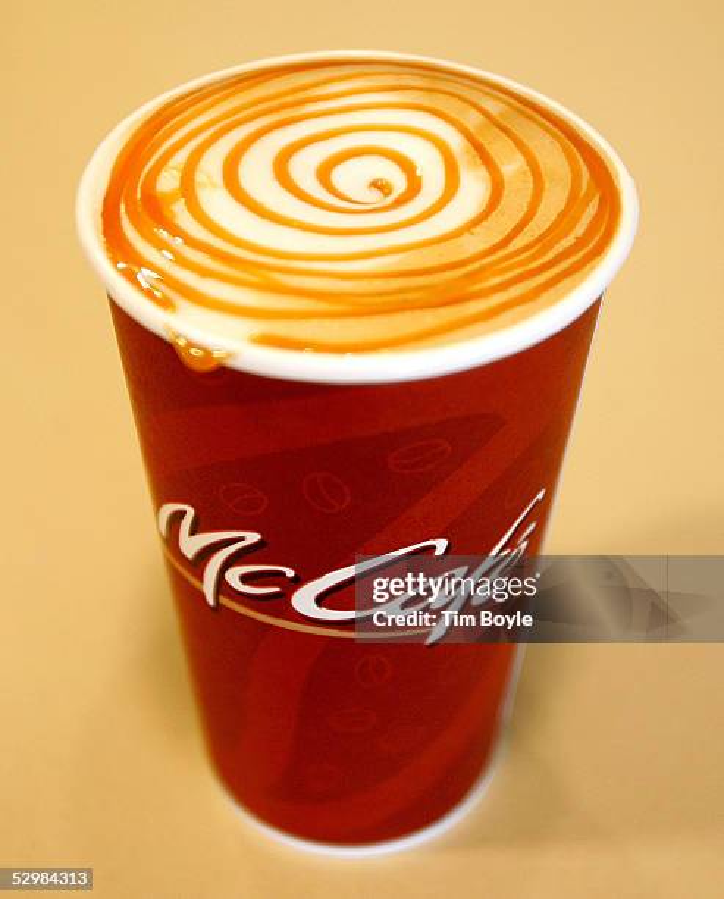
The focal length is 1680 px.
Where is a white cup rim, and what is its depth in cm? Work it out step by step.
Location: (354, 363)
Edges: (81, 240), (614, 271)
Size in pixels = √((614 - 81)² + (271 - 240)²) = 534 px
Actual size ≈ 8.2 cm
Distance from the camera = focal length · actual size / size in pixels = 1680 · 8.2 / 534 = 25.8 cm
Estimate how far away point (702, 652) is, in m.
0.391
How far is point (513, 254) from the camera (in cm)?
27.4
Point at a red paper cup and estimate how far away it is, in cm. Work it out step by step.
Location: (331, 507)
Edges: (325, 848), (378, 55)
Size in pixels = √((378 - 325)² + (848 - 55)²) = 795 px
Actual size ≈ 13.4 cm
Distance from the camera = focal length · actual size / size in pixels = 1680 · 13.4 / 795 = 28.3 cm
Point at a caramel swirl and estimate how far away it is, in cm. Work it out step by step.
Location: (354, 204)
Edges: (103, 209), (618, 204)
Size in pixels = √((618 - 103)² + (209 - 204)²) = 515 px
Actual size ≈ 8.7 cm
Distance from the camera = focal length · actual size / size in pixels = 1680 · 8.7 / 515 = 28.4 cm
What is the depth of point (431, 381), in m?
0.259
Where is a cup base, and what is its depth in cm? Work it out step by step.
Location: (375, 846)
Edges: (248, 823), (480, 799)
Size in pixels = √((480 - 248)² + (823 - 799)²) = 233 px
Actual size ≈ 4.8 cm
Distance from the camera = focal length · actual size / size in pixels = 1680 · 4.8 / 233 = 34.6 cm
